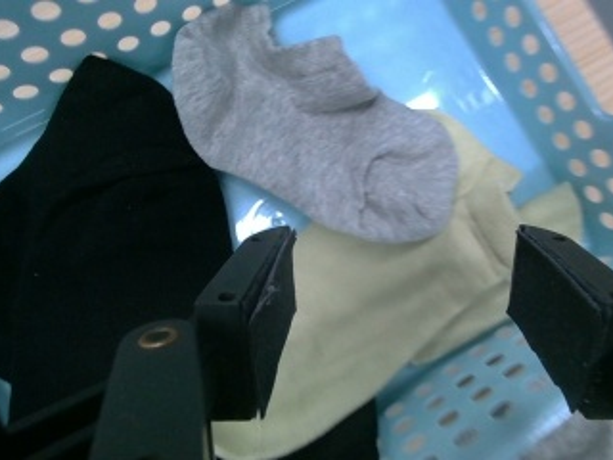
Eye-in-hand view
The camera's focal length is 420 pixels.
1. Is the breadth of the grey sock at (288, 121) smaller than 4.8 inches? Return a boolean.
true
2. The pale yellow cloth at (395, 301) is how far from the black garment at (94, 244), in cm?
Somewhere around 13.0 centimeters.
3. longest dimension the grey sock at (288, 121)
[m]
Around 0.135 meters long.
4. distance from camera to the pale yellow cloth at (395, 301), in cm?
Looks like 18.9 centimeters.
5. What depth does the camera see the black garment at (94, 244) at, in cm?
Around 17.1 centimeters.
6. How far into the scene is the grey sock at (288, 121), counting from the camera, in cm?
It's roughly 18.5 centimeters from the lens.
